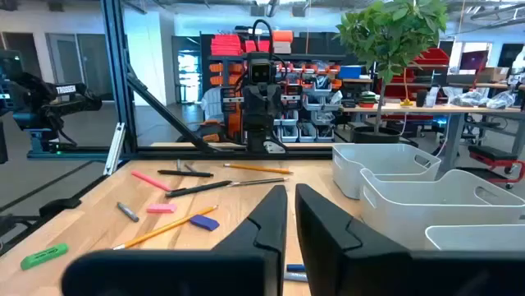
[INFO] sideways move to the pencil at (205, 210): 12 cm to the left
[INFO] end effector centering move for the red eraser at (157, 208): 21 cm to the left / 22 cm down
